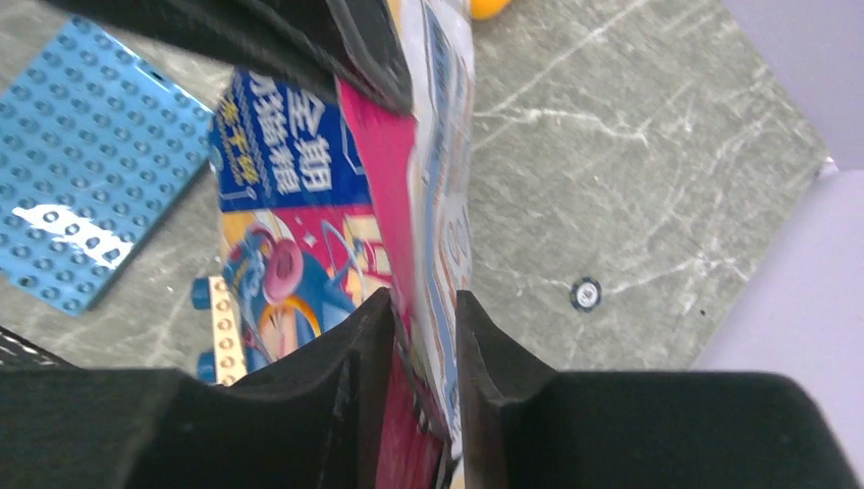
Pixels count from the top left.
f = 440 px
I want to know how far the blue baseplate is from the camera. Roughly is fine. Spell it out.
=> Thirty-three centimetres.
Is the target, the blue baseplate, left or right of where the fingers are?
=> Left.
